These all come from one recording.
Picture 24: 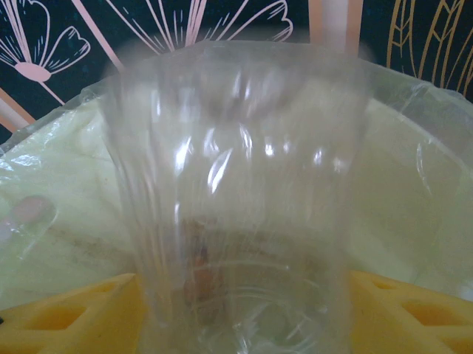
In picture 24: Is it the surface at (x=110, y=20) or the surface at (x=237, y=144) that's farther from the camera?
The surface at (x=110, y=20)
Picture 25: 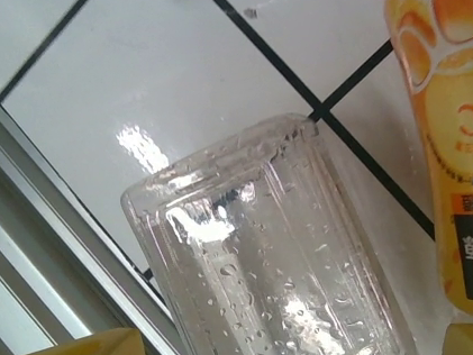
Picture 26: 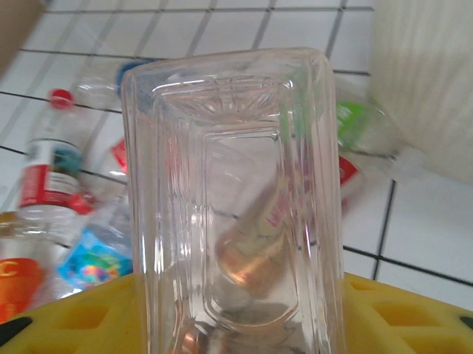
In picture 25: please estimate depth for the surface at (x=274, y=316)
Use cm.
16.9 cm
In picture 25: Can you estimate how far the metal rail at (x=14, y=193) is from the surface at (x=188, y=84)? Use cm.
9.3 cm
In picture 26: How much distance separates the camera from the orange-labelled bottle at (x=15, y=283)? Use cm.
31.9 cm
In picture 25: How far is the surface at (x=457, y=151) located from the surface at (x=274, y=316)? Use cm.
9.7 cm
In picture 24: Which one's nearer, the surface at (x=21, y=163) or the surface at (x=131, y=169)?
The surface at (x=131, y=169)
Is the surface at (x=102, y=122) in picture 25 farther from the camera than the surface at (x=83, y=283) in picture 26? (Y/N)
N
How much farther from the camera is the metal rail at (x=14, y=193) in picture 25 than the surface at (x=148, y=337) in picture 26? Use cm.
12.6 cm
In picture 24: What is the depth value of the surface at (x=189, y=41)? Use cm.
25.7 cm
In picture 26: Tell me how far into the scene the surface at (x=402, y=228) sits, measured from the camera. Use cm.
26.5 cm
